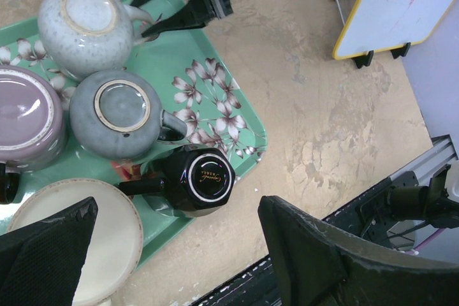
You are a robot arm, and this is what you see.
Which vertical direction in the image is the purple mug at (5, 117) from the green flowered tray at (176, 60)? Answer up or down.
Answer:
Down
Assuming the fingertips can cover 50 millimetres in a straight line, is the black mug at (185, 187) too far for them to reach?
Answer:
Yep
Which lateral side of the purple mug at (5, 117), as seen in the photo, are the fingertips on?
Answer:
Right
